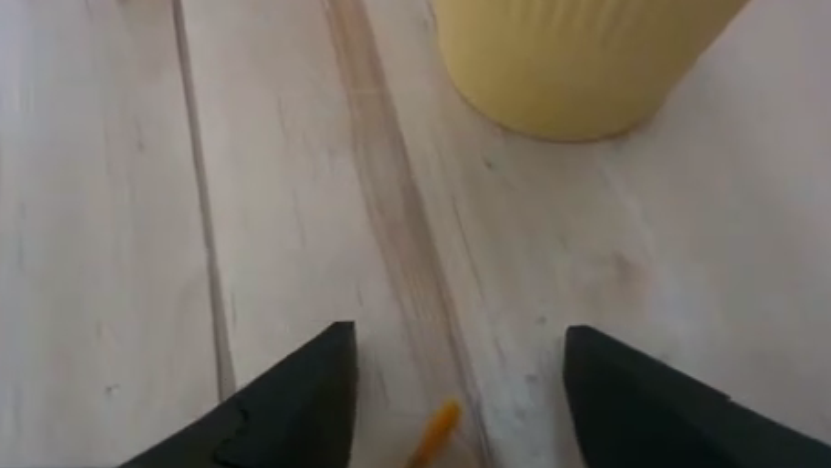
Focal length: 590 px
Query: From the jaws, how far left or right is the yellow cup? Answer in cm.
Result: 1.8 centimeters to the right
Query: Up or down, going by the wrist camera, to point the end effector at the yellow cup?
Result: up
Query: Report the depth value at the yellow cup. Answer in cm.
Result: 8.3 centimeters
